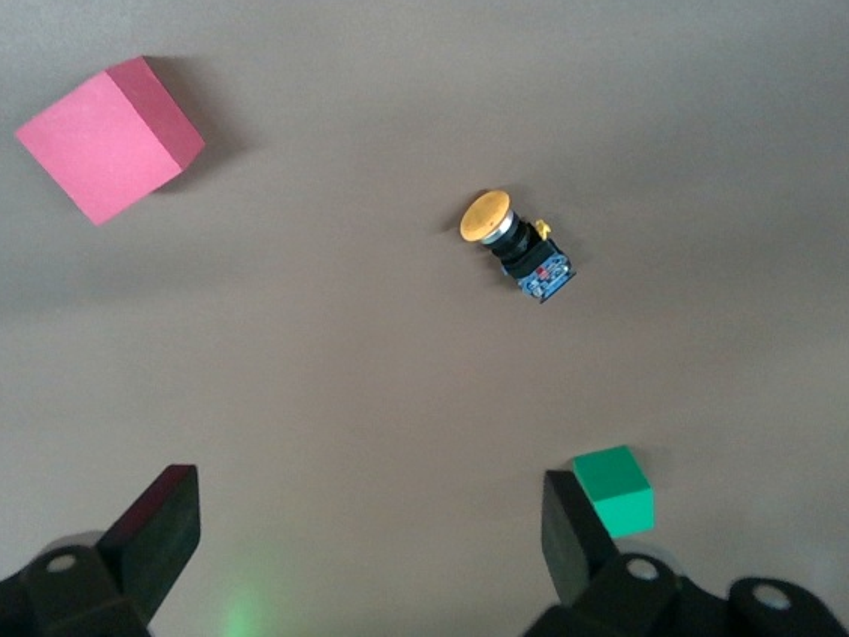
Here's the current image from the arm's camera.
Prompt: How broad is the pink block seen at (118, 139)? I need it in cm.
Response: approximately 7.5 cm

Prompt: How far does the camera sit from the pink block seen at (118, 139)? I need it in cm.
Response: approximately 29.1 cm

